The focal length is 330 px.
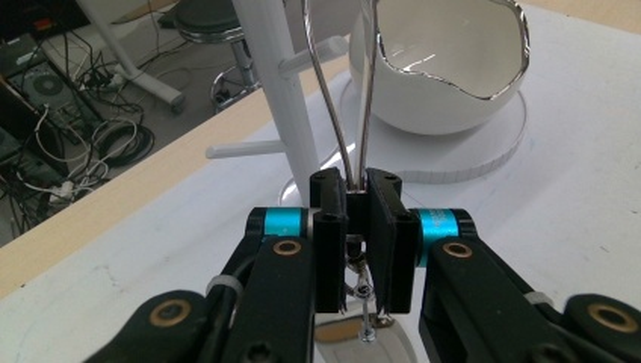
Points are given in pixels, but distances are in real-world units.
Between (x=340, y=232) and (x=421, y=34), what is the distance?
0.807 feet

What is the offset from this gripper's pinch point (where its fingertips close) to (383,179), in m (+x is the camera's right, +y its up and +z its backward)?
(0.012, 0.008, 0.000)

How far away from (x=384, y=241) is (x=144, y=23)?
242.0cm

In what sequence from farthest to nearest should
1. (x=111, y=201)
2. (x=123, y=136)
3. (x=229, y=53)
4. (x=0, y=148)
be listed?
(x=229, y=53) → (x=123, y=136) → (x=0, y=148) → (x=111, y=201)

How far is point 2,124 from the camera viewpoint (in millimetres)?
1116

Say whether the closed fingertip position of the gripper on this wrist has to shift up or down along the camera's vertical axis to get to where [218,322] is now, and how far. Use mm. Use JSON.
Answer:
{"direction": "down", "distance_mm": 18}

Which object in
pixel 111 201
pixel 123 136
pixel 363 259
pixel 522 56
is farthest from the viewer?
pixel 123 136

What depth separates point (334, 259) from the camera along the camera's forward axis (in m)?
0.082

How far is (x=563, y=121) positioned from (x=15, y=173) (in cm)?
158.0

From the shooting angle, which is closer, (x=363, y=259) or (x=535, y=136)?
(x=363, y=259)

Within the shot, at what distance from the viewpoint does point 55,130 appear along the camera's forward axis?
1318 mm

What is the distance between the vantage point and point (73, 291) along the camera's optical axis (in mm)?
251

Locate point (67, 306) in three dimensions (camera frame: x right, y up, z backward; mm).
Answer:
(-190, -93, -244)

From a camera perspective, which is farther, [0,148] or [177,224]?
[0,148]

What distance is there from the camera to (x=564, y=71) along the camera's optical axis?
0.327 m

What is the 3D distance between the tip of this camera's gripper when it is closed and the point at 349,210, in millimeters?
4

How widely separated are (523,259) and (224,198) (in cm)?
23.4

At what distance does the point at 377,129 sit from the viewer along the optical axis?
0.293 metres

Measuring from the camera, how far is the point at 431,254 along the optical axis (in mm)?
72

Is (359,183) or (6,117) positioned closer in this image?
(359,183)

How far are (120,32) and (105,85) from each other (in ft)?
1.905

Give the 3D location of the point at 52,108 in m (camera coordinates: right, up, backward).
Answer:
(-1.054, 0.288, -1.276)

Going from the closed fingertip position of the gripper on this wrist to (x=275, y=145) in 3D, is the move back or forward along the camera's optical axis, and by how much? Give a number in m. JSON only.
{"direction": "forward", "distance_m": 0.081}

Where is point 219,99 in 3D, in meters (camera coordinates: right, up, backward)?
(-0.420, 0.344, -1.366)

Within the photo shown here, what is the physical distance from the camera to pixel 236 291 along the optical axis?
6.6 cm

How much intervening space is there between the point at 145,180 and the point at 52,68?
130.1 cm

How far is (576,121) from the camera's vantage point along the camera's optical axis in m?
0.286
